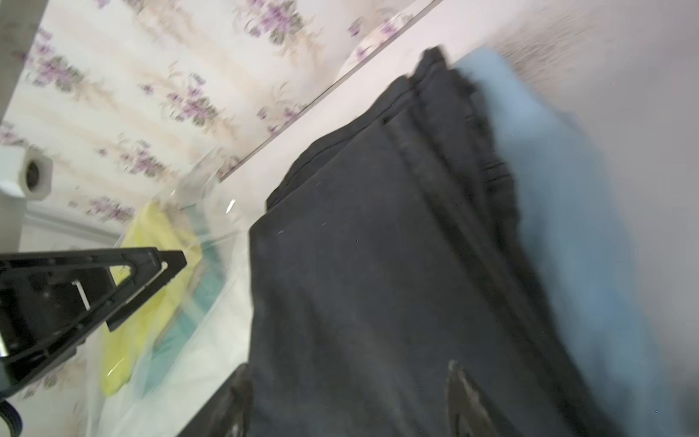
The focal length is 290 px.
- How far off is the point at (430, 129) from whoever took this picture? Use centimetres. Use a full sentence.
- Seen from the camera, the point at (430, 129) lies at a depth of 20.8 centimetres.
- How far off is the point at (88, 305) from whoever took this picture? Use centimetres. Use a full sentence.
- Seen from the camera, the point at (88, 305) lies at a depth of 18.7 centimetres.
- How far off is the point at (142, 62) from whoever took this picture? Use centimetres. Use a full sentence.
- Seen from the camera, the point at (142, 62) lies at a depth of 47.2 centimetres.
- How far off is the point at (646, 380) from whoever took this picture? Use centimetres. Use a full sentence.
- Seen from the camera, the point at (646, 380) lies at a depth of 13.6 centimetres.
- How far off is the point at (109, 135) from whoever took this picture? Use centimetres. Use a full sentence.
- Seen from the camera, the point at (109, 135) lies at a depth of 57.5 centimetres.
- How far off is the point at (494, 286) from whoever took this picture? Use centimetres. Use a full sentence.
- Seen from the camera, the point at (494, 286) lies at a depth of 15.8 centimetres.
